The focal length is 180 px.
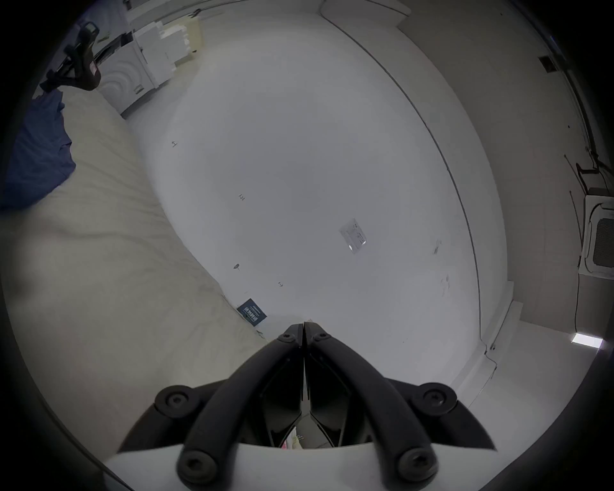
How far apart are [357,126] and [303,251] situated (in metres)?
1.142

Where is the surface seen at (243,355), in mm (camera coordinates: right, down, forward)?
(-279, 479, 668)

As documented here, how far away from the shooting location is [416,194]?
4.958 feet

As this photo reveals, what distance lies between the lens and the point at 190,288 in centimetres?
68.0

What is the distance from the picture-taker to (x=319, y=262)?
49.52 inches

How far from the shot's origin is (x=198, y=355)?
430mm

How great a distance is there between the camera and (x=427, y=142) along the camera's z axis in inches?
62.09

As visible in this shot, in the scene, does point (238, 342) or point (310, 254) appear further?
point (310, 254)

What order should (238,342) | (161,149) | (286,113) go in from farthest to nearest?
(286,113) → (161,149) → (238,342)

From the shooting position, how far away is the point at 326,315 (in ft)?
4.245

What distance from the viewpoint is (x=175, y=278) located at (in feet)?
2.005

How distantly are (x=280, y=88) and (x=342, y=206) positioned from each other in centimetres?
109.6

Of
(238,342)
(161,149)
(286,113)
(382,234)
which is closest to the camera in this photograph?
(238,342)

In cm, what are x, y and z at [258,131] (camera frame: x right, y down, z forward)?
(-34.2, -79.5, 107.9)

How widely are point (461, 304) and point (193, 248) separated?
126.93 inches

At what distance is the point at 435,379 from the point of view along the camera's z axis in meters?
1.973

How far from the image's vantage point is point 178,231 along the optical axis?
3.173ft

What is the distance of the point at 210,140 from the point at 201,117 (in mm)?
239

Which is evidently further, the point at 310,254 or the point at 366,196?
the point at 366,196

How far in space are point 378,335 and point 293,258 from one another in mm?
1081

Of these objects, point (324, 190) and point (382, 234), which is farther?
point (382, 234)

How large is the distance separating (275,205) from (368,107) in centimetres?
131.4

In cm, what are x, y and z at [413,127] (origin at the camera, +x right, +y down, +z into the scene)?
(116.8, -131.0, 150.7)
